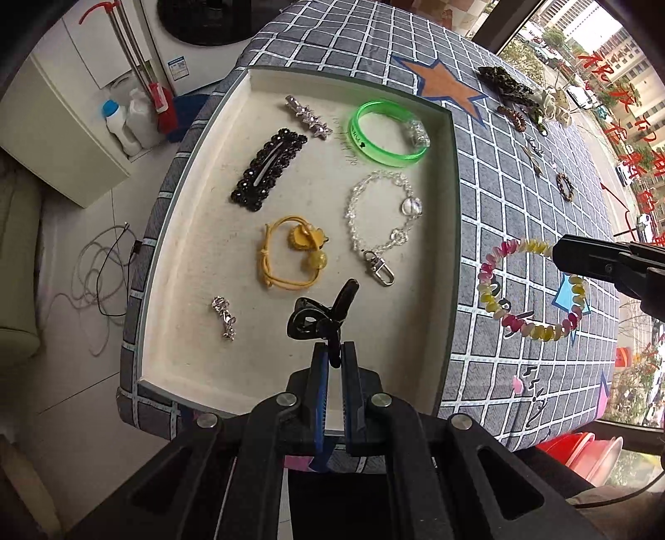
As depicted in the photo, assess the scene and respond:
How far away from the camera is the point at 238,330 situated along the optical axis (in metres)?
0.174

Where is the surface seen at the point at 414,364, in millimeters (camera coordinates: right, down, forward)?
(63, 64, 190)

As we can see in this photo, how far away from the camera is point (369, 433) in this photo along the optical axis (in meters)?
0.070

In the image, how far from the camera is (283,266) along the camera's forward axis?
0.604 ft

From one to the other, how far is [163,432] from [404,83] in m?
0.449

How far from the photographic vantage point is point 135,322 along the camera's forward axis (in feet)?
0.520

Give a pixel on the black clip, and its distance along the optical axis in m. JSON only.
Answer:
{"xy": [321, 314], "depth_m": 0.114}

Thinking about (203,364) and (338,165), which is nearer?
(203,364)

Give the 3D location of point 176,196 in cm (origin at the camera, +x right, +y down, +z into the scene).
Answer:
(-11.4, -6.2, 15.1)

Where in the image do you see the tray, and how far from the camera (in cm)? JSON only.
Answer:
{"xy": [451, 233], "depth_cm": 18.7}

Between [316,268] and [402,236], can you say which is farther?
[402,236]

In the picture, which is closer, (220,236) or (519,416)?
(220,236)

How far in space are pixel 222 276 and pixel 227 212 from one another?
0.052m

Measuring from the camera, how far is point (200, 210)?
18.2 centimetres

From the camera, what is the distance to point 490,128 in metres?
0.255

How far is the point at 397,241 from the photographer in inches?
7.83

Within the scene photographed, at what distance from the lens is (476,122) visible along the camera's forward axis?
25.1 cm

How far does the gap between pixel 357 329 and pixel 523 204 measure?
0.255m

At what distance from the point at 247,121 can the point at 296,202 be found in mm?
107

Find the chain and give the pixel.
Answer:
(384, 216)
